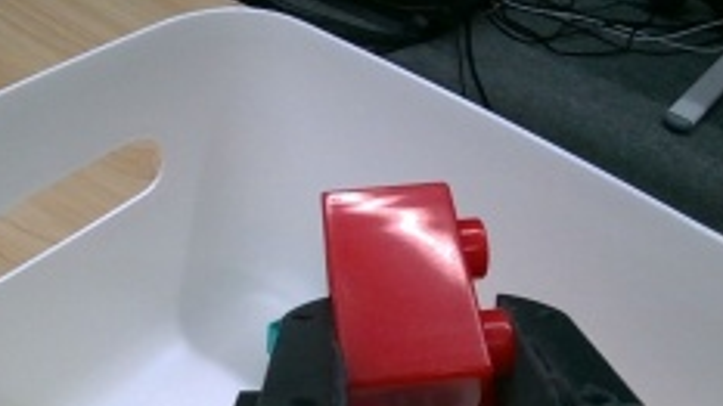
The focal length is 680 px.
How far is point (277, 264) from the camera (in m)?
0.316
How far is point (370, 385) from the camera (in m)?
0.089
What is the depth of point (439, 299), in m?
0.095
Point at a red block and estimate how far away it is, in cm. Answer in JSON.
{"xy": [426, 345], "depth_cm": 9.1}
